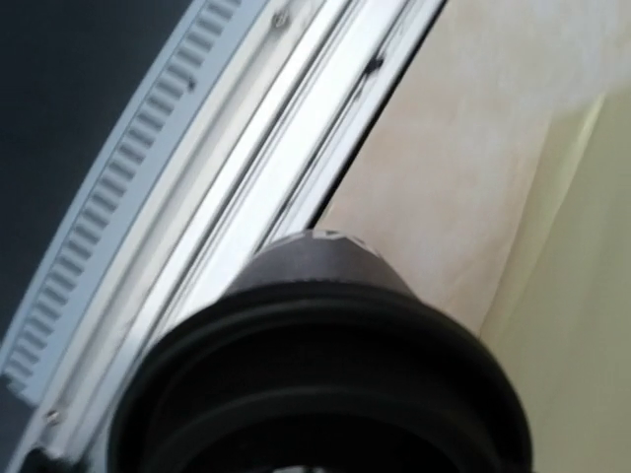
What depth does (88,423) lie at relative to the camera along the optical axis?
28.9 centimetres

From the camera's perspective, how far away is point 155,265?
28.6 centimetres

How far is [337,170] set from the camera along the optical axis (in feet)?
0.94

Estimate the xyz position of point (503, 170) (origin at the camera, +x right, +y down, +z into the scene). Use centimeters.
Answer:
(11.4, -3.9, 28.5)

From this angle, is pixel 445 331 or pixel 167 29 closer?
pixel 445 331

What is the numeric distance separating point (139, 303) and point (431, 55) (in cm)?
22.6

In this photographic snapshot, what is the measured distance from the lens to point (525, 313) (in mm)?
287

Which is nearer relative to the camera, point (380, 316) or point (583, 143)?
point (380, 316)

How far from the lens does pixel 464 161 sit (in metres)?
0.28

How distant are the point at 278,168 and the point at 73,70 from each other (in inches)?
5.60

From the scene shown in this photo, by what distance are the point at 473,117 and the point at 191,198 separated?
172 millimetres

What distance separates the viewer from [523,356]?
287 mm

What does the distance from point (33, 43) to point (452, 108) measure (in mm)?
263

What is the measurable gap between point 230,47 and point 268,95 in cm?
3.7

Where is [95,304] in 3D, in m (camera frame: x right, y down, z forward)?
(-0.129, 0.041, 0.287)

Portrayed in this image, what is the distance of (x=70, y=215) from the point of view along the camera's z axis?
285 millimetres

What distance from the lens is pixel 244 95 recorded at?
284 mm

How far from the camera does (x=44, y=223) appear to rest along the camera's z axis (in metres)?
0.28

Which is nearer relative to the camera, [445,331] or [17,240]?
[445,331]

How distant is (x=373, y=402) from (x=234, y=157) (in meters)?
0.23

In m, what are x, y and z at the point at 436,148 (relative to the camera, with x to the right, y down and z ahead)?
(0.073, -0.052, 0.285)
